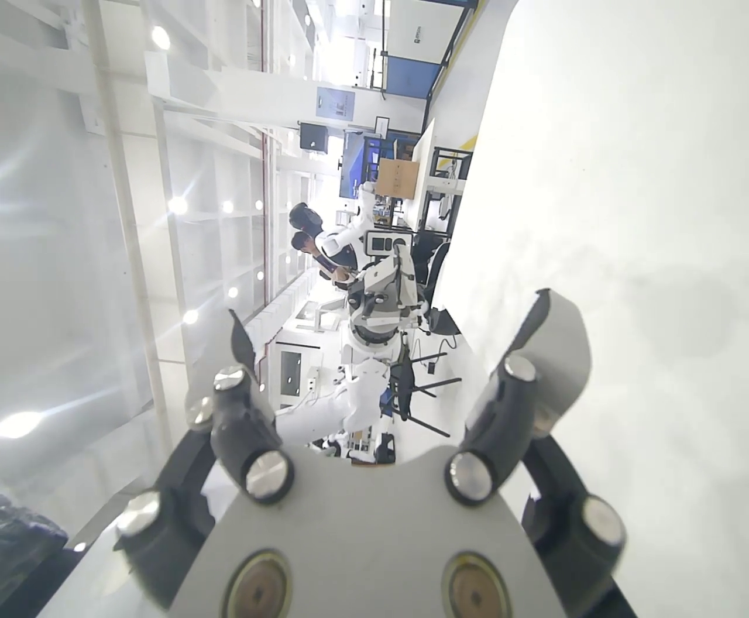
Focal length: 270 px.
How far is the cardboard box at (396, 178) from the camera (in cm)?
164.9
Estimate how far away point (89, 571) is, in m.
0.284
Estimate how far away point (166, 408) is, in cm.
367.2
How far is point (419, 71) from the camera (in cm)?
390.4
